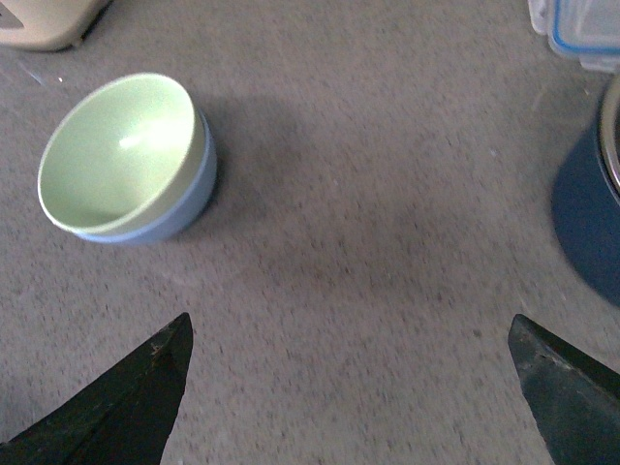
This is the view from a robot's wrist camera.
Can you confirm the jaws are lined up with the blue bowl at (190, 205) to within 5 cm? Return a boolean. -> False
Is the fingertip distance to the green bowl at (121, 157) shorter than 20 cm? Return a boolean. -> False
How deep is the blue bowl at (190, 205) relative to the fingertips, in the gripper's pointing direction in cm? -> 18.0 cm in the pointing direction.
